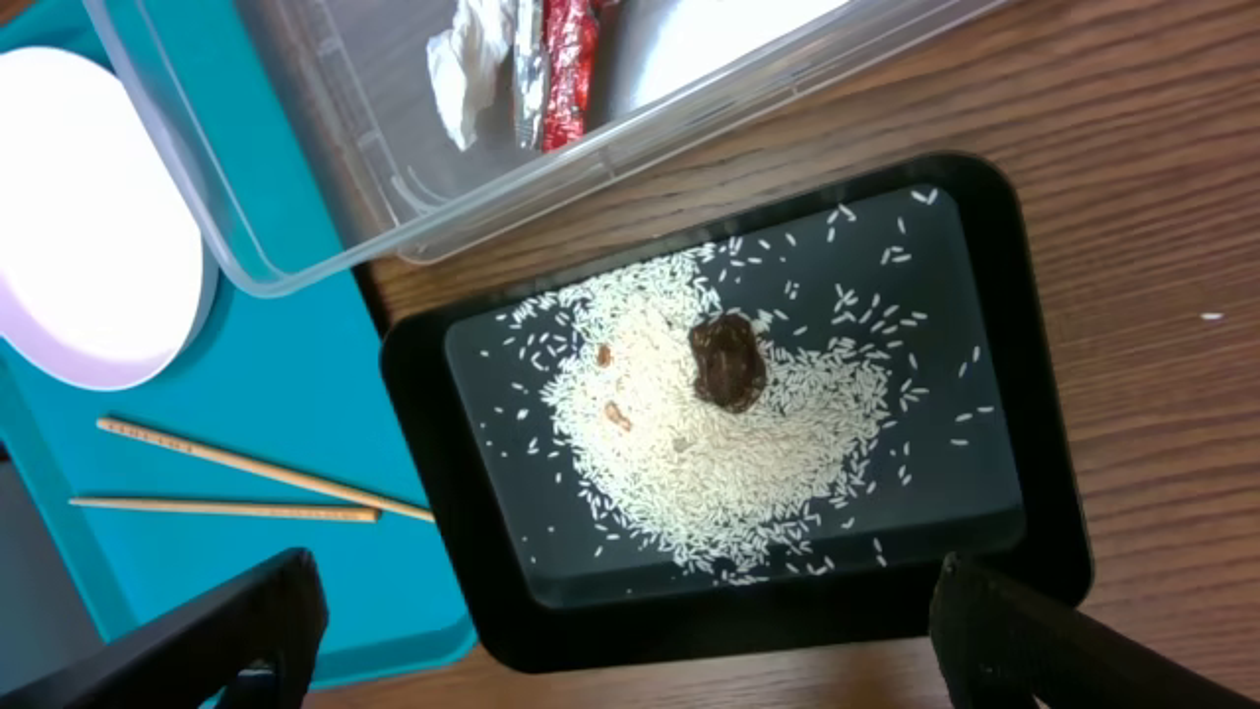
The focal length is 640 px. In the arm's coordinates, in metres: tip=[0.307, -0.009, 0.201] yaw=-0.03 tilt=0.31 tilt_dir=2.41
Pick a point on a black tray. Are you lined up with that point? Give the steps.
Black tray: at (575, 609)
Spot straight below the gripper: (734, 327)
Offset right in the image ≈ -0.079 m
Offset up in the image ≈ -0.160 m
Image right, in the arm's axes = (cos(yaw), sin(yaw)) = (cos(-0.03), sin(-0.03)) = (1.000, -0.030)
Image up, in the arm's axes = (-sin(yaw), cos(yaw)) = (0.030, 1.000)
Move = offset right * image right + offset up * image up = -0.079 * (1.000, -0.030) + (-0.160) * (0.030, 1.000) = (-0.084, -0.158) m
New position = tip + move = (0.307, -0.009) + (-0.084, -0.158) = (0.223, -0.167) m
Length of the move = sqrt((-0.084)^2 + (-0.158)^2) = 0.179 m
Lined up (within 0.02 m)? 0.179 >= 0.02, so no
